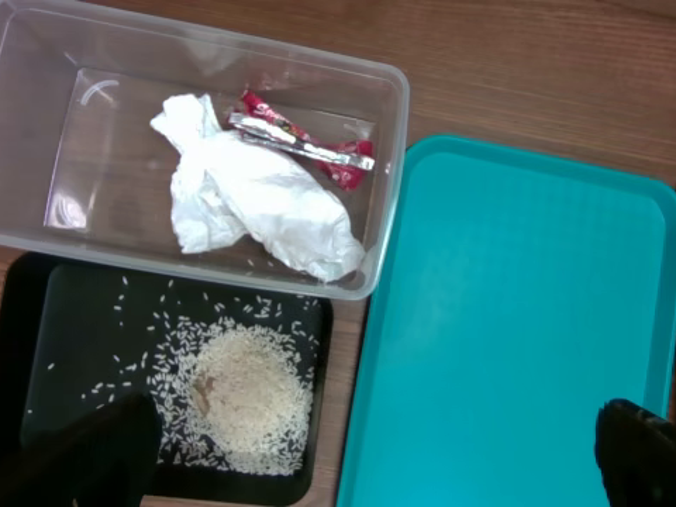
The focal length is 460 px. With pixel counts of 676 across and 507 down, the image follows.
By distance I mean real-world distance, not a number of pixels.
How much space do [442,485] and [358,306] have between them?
187 millimetres

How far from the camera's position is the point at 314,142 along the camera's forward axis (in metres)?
0.42

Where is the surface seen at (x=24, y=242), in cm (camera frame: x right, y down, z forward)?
(-22.5, -0.8, 35.1)

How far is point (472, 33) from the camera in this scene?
1.506ft

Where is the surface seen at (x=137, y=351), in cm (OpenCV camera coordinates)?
(-17.9, 8.8, 43.0)

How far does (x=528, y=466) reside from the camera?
0.42 meters

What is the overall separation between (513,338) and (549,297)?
55 millimetres

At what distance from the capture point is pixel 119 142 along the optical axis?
44.6cm

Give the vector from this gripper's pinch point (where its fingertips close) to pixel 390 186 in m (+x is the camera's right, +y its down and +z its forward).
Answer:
(0.033, -0.085, 0.253)

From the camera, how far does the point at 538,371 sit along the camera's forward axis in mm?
431

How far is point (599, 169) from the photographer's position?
17.07 inches

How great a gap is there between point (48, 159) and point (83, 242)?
0.08 metres

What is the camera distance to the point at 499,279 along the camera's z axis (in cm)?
43.8

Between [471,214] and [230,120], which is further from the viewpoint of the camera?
[471,214]

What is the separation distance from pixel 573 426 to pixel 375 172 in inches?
12.45

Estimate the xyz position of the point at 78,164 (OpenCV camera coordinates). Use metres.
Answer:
(-0.237, -0.082, 0.443)

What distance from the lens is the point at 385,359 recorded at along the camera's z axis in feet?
1.42

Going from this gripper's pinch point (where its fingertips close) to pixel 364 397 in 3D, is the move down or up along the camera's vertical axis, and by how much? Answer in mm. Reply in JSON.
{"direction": "down", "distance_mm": 100}

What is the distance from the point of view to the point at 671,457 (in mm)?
67

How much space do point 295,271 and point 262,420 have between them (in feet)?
0.46

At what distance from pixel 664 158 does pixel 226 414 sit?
0.51m

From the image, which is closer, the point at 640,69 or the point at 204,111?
the point at 204,111

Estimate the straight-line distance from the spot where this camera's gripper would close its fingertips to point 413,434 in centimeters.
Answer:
36.4

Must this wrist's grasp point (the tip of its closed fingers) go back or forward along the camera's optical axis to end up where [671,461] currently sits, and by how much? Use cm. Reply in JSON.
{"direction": "back", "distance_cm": 2.7}

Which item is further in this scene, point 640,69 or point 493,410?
point 640,69
